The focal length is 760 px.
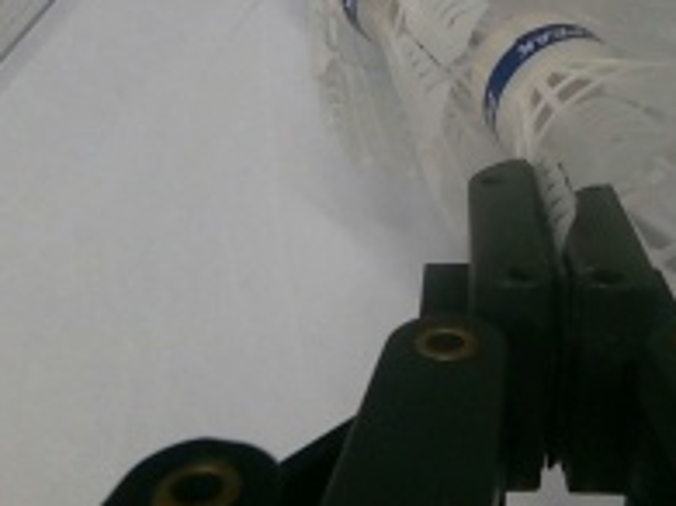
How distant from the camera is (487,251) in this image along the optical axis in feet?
0.276

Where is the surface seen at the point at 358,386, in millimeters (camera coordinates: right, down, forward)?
(5, 27, 158)

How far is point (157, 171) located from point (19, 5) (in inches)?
3.53

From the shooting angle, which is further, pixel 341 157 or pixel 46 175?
pixel 46 175

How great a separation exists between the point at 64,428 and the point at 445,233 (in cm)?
9.9

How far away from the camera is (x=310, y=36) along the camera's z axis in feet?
0.631

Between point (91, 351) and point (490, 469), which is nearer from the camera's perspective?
point (490, 469)

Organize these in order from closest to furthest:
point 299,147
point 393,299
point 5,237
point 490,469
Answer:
point 490,469 → point 393,299 → point 299,147 → point 5,237

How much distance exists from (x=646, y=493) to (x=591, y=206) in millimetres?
36

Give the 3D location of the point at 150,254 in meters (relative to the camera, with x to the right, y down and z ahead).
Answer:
(-0.044, 0.000, 0.194)

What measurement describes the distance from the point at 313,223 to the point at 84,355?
64 mm

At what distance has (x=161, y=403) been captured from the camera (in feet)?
0.585

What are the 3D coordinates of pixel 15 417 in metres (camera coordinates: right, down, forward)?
(-0.074, 0.038, 0.195)

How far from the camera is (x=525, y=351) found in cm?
7.9

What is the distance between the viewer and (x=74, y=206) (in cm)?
21.0

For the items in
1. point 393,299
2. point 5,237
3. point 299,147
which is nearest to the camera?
point 393,299

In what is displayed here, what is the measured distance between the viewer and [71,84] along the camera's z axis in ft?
0.745

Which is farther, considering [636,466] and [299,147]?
[299,147]

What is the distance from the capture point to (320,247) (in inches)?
6.79

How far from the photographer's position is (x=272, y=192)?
18.3cm

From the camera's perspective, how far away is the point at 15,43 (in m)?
0.243

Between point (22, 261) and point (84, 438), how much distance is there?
0.054 meters
